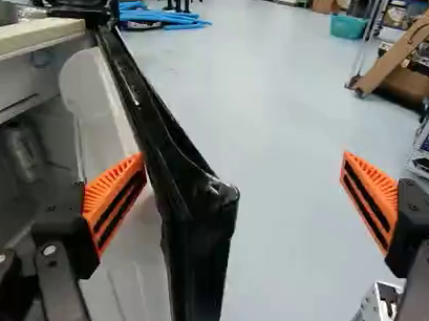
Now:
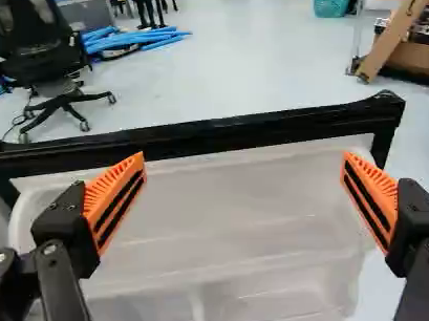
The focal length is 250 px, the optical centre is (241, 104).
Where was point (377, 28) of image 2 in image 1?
[380, 51]
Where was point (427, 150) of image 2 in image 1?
[398, 159]
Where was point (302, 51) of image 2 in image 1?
[310, 61]
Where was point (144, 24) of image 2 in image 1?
[170, 6]
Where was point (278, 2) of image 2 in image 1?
[299, 15]
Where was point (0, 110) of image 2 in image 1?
hidden
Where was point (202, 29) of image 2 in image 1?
[223, 24]
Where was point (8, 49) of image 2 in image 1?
out of view
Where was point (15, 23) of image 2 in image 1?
out of view
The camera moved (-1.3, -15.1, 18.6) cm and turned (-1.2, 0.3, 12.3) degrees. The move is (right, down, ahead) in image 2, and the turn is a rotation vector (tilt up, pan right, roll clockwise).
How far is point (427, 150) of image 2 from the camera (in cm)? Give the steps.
Same point in image 1: (398, 159)
Lens distortion: small
Without the rotation = (398, 159) rotated by (1.2, -0.3, -12.3) degrees = (403, 119)
Shift in y = 119 − 150 = -31 px
Pixels from centre = 119 − 104 = 15 px
Depth = (focal length × move down − pixels from centre × move ahead) / shift = (250 × (-15.1) − 15 × 18.6) / (-31) = (-3775 − 279) / (-31) = -4054 / (-31) = 130.8 cm
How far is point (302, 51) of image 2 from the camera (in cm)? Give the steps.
Same point in image 1: (310, 61)
Lens distortion: small
Without the rotation = (310, 61) rotated by (1.2, -0.3, -12.3) degrees = (298, 42)
Shift in y = 42 − 51 = -9 px, too small to triangulate
Estimated depth ≈ 270.5 cm
